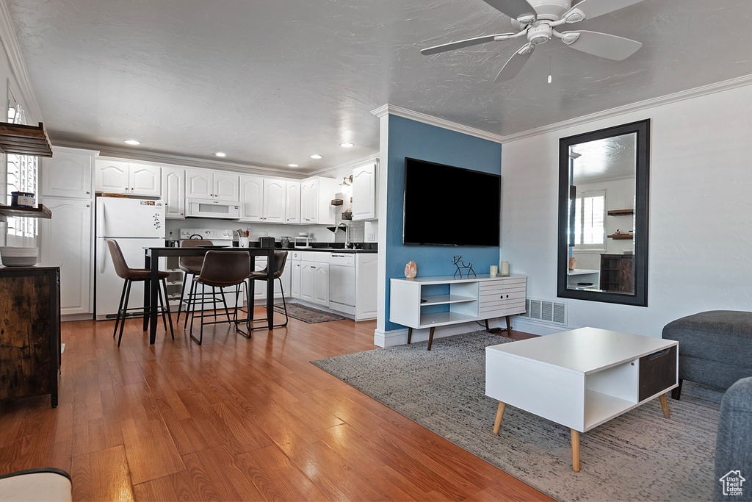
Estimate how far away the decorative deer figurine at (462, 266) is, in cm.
459.0
